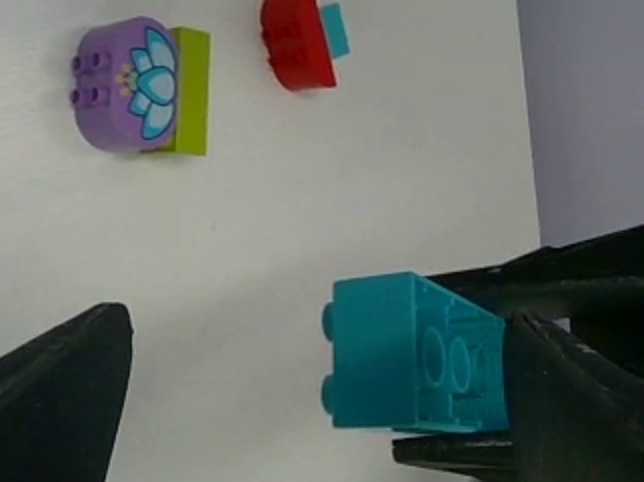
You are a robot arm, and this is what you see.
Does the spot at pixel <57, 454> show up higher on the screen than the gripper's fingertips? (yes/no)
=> No
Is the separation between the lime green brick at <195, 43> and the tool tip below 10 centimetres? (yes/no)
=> No
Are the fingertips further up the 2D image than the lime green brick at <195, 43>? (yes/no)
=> No
